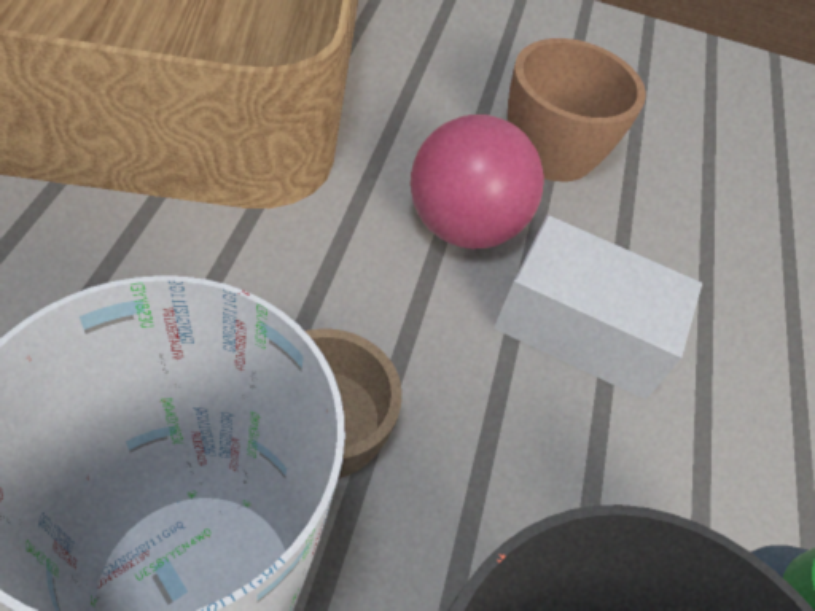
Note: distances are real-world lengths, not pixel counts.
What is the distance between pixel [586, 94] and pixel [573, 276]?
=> Around 14cm.
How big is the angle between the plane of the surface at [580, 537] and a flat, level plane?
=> Around 90°.
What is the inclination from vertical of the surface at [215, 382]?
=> Around 3°.
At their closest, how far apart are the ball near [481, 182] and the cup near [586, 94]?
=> Around 2cm.
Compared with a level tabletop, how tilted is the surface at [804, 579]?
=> Around 89°.
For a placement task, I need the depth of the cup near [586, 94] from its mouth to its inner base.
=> Around 4cm.
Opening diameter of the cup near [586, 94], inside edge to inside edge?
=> Around 6cm.
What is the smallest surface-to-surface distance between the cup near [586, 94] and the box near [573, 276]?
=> Around 5cm.
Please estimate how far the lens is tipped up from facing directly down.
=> Around 37°.
